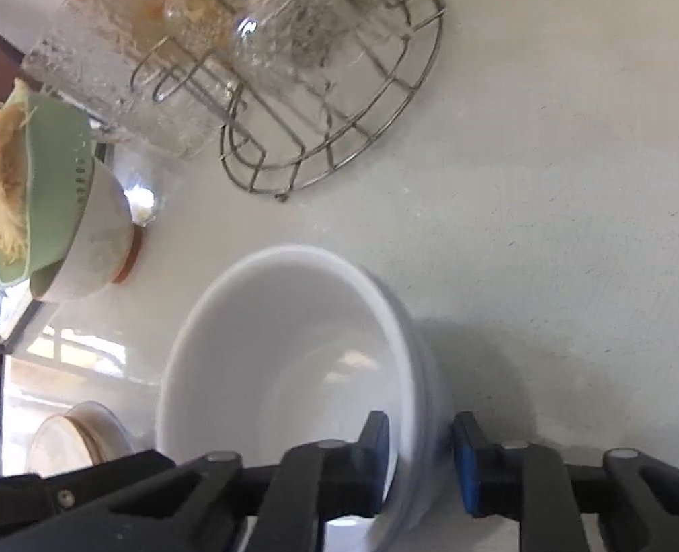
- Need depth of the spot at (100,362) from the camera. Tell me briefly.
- Close to 36.3 centimeters.
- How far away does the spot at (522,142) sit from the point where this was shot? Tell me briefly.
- Roughly 19.2 centimeters.
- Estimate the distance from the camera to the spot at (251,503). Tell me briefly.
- About 8.8 centimeters.
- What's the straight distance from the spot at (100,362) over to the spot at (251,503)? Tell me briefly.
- Somewhere around 32.7 centimeters.
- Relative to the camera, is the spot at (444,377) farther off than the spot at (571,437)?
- Yes
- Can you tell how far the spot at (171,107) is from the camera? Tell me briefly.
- Around 33.0 centimeters.
